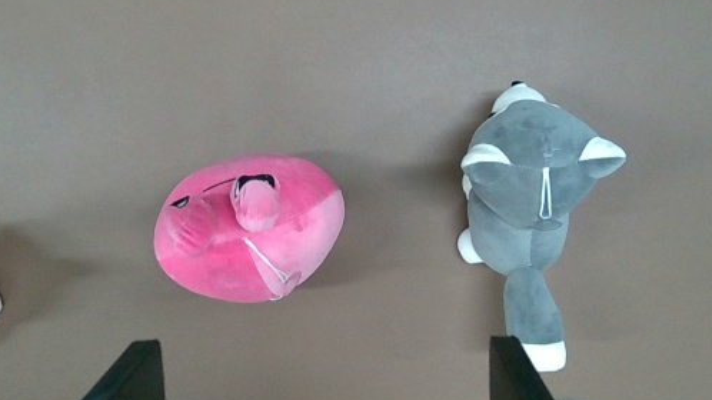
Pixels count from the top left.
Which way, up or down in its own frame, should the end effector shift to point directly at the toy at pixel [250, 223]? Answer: Down
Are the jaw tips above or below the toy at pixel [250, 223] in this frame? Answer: Below
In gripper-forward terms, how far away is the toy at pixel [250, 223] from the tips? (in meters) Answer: ~0.287 meters
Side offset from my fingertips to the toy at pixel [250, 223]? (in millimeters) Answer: Left: 79 millimeters
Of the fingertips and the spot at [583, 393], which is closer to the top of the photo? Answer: The fingertips
